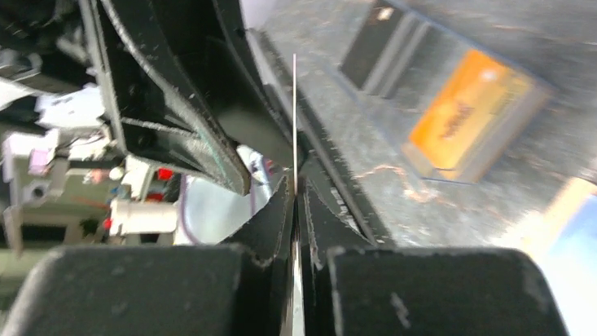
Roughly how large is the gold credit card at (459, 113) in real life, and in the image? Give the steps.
Physical span ≈ 8.3 cm
Edge pixels: (423, 152), (504, 65)
Span in the image = √((504 − 423)² + (152 − 65)²) = 119 px
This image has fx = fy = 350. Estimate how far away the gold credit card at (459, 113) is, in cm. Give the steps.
Depth = focal length × physical span / span in the image = 350 × 8.3 / 119 = 24.4 cm
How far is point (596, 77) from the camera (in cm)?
22.4
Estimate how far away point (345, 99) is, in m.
0.440
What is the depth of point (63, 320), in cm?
3.0
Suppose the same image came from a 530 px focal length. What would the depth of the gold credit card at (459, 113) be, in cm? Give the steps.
Depth = focal length × physical span / span in the image = 530 × 8.3 / 119 = 37.0 cm
